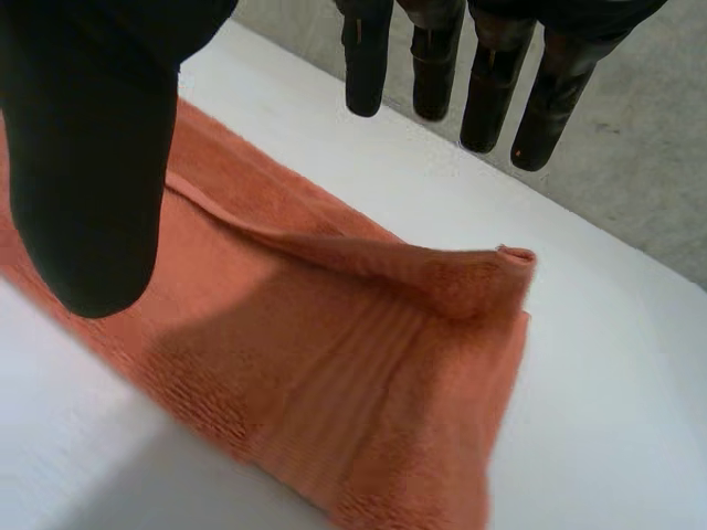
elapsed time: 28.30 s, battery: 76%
Q: Distance of the spot at (512,478) from the lens?
A: Roughly 18.7 cm from the viewpoint.
Q: Let me know the depth of the spot at (126,407).
A: 14.8 cm, roughly.
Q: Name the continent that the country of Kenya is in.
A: Kenya is in Africa.
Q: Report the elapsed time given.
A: 28.30 s
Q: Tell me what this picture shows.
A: An orange towel lies partly folded on a white surface, with black robot fingers above it and a grey floor in the background.
Q: which of the towel at (333,353) and the spot at (646,82) does the camera see from farther away
A: The spot at (646,82) is further away.
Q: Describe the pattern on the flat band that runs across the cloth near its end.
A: The band has parallel ribbed lines running along it.
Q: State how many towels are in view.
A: There is one towel.
